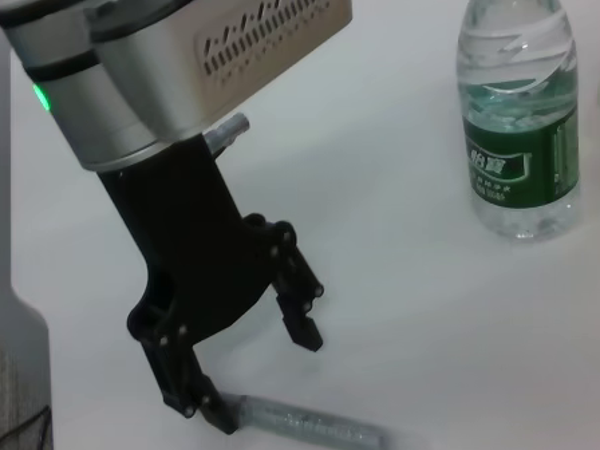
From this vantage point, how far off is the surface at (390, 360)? It's 435 mm away.
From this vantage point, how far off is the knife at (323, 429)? It's 401 mm away.
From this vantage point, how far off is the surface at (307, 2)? It's 305 mm away.
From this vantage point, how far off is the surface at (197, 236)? It's 347 mm away.
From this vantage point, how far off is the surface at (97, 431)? It's 446 mm away.
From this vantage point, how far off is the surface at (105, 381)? It's 470 mm away.
